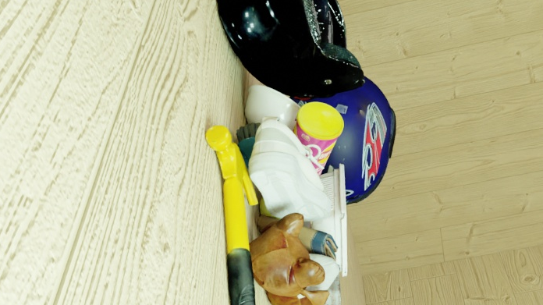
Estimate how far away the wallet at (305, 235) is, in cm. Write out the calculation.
Edges: (256, 220), (337, 249)
Physical span ≈ 13.2 cm
Span in the image = √((337 - 256)² + (249 - 220)²) = 86 px
Focal length ≈ 720 px
Depth = focal length · physical span / span in the image = 720 · 13.2 / 86 = 110.5 cm
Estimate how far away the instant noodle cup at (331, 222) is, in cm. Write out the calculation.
Edges: (338, 167), (342, 276)
Physical span ≈ 18.8 cm
Span in the image = √((342 - 338)² + (276 - 167)²) = 109 px
Depth = focal length · physical span / span in the image = 720 · 18.8 / 109 = 124.2 cm
